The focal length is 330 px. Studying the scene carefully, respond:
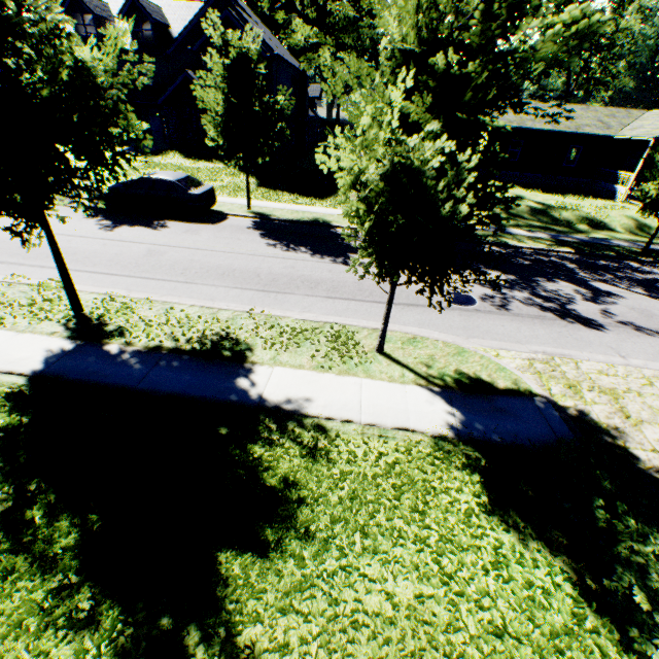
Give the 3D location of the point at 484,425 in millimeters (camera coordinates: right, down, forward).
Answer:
(2688, 1670, 5715)

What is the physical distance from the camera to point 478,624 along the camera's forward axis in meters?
3.24

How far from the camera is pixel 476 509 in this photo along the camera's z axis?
14.4 feet

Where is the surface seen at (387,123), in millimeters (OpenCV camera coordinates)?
(673, -2390, 3814)

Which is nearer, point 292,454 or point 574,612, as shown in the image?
point 574,612

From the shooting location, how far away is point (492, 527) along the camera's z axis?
412cm

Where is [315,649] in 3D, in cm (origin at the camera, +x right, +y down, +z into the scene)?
(-13, 289, 298)

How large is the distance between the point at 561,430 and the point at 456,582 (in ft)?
11.9

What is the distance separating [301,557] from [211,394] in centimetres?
314

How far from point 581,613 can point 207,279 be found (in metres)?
10.1

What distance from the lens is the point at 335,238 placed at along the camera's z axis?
566 inches

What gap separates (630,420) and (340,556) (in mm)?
6117

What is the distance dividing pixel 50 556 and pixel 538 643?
16.1 feet

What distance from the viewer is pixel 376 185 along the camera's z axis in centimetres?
470

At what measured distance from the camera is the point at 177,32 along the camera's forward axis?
2858 cm

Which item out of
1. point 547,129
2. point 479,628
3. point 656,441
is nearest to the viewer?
point 479,628

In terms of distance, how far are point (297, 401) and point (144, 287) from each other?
617 cm

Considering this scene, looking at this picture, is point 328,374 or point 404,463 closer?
point 404,463

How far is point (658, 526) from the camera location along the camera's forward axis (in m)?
3.84

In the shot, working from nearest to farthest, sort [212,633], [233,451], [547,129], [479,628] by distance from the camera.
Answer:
[212,633] < [479,628] < [233,451] < [547,129]

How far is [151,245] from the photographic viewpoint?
11891 millimetres

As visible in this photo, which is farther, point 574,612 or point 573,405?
point 573,405

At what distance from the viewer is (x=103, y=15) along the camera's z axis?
1095 inches
